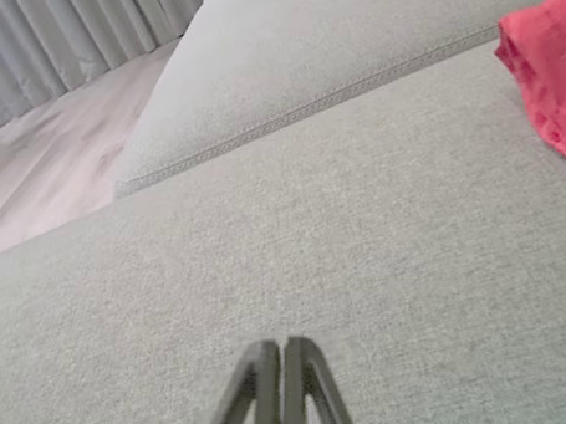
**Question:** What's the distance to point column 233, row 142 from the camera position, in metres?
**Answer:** about 0.642 m

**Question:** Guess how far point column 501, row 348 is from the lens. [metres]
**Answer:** about 0.187 m

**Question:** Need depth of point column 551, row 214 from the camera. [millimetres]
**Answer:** about 229 mm

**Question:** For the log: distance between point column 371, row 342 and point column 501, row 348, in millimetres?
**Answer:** about 44 mm

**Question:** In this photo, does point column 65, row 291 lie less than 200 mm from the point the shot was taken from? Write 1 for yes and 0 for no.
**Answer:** 0

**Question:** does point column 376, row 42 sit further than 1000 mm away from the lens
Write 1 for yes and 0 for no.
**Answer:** 0

